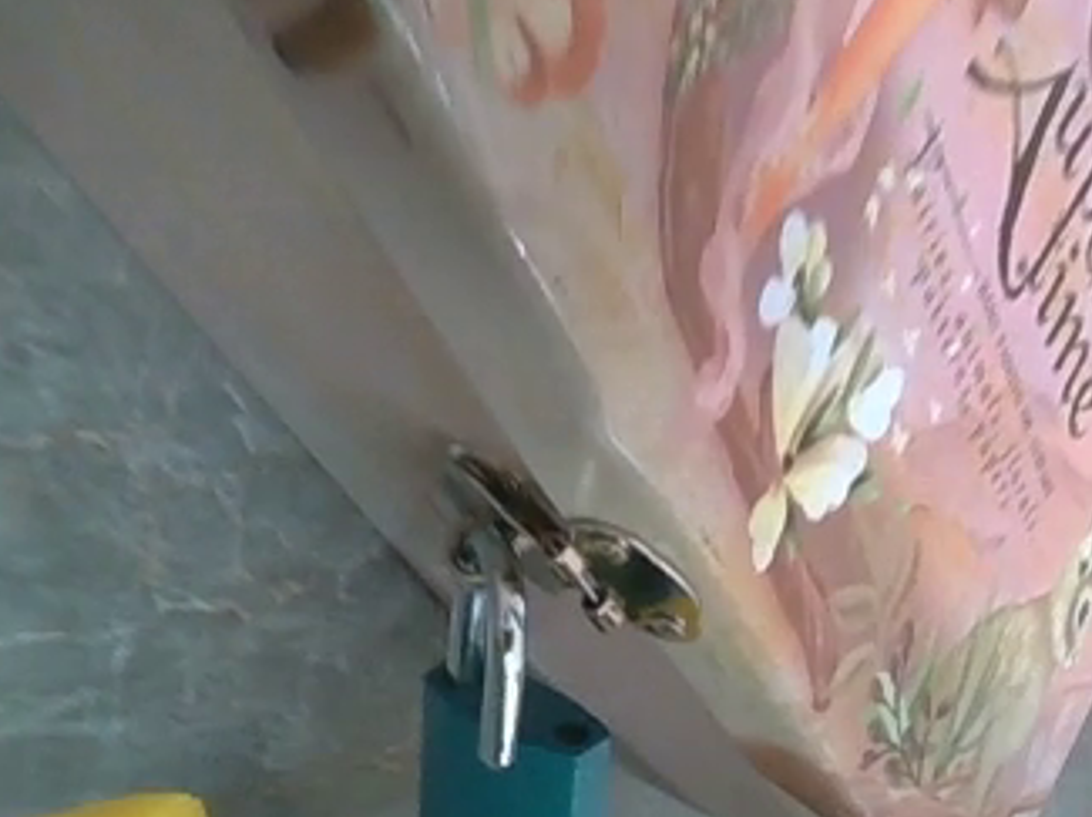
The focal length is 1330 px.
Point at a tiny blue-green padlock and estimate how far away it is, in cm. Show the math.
Pixel: (515, 758)
Edge pixels: (425, 729), (606, 739)
Apparent size = √((606 − 425)² + (739 − 729)²) = 181 px
Physical size ≈ 2.2 cm
Distance = focal length × physical size ÷ apparent size = 1330 × 2.2 ÷ 181 = 16.2 cm
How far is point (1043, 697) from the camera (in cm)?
21.6
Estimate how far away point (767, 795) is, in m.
0.184
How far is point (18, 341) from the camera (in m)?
0.160
